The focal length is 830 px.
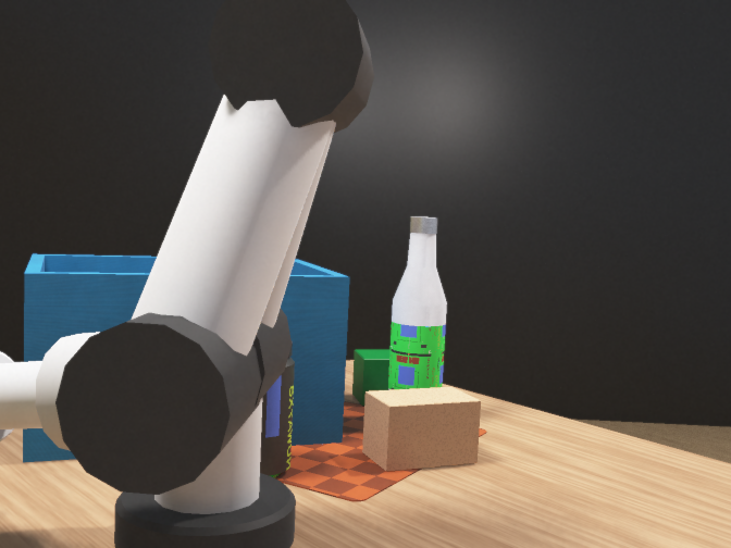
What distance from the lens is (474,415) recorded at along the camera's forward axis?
794mm

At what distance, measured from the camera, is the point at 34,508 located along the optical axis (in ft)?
2.121

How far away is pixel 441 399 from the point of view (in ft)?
2.594

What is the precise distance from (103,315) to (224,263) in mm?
311

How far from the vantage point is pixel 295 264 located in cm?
98.0

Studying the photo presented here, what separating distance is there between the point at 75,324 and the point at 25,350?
0.047m

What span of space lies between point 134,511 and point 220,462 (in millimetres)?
66

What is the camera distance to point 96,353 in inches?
17.75

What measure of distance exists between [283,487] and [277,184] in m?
0.239

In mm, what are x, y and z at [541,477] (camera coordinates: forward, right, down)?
(771, 163, 190)

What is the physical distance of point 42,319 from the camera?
2.423ft

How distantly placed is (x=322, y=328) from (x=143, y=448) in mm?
384

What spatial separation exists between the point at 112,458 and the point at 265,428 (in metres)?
0.268

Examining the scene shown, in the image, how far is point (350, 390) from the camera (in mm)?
1077

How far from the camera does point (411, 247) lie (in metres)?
0.905

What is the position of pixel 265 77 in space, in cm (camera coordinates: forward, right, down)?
(51.4, -6.2, -12.1)

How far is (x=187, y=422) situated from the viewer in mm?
450

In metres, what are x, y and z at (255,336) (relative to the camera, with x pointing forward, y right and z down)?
(0.520, -0.069, 0.039)
